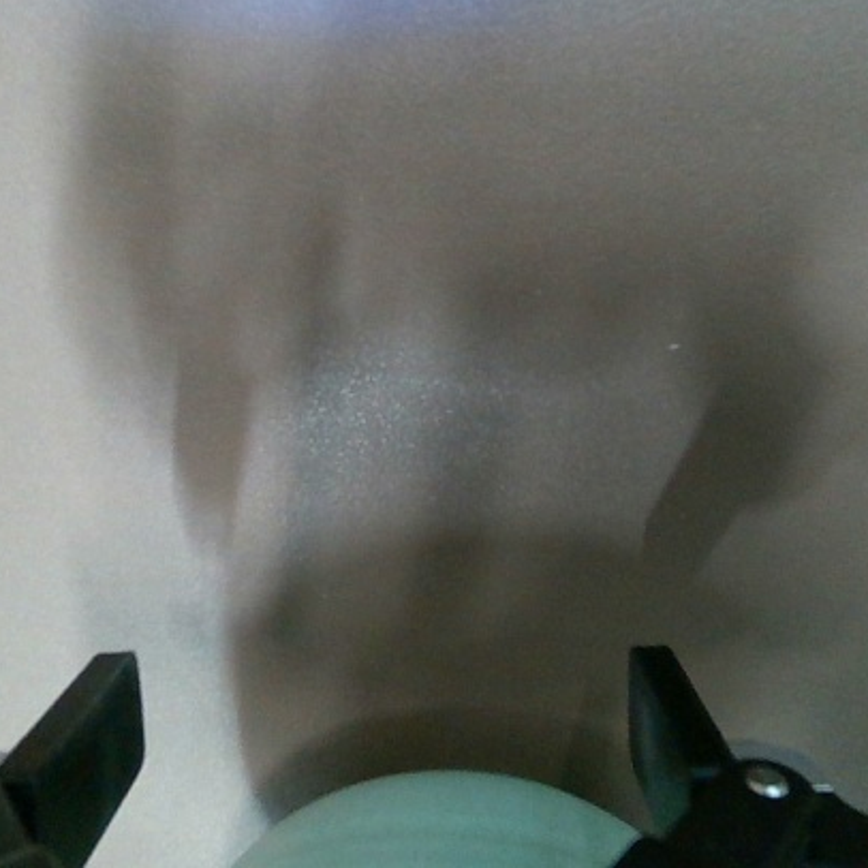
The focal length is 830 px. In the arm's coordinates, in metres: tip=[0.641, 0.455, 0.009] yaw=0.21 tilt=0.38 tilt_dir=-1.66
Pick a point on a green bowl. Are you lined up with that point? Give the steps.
Green bowl: at (439, 830)
Going straight down, the gripper lands at: (396, 624)
Offset right in the picture ≈ 0.012 m
Offset up in the picture ≈ -0.027 m
Picture right, in the arm's axes = (cos(yaw), sin(yaw)) = (cos(0.21), sin(0.21)) = (0.978, 0.208)
Picture up, in the arm's axes = (-sin(yaw), cos(yaw)) = (-0.208, 0.978)
Move = offset right × picture right + offset up × picture up = 0.012 × (0.978, 0.208) + (-0.027) × (-0.208, 0.978) = (0.017, -0.024) m
Goal = tip + move = (0.641, 0.455) + (0.017, -0.024) = (0.658, 0.431) m
Distance to move = √(0.017² + (-0.024)²) = 0.029 m
Lined up (within 0.02 m)? 0.029 ≥ 0.02, so no
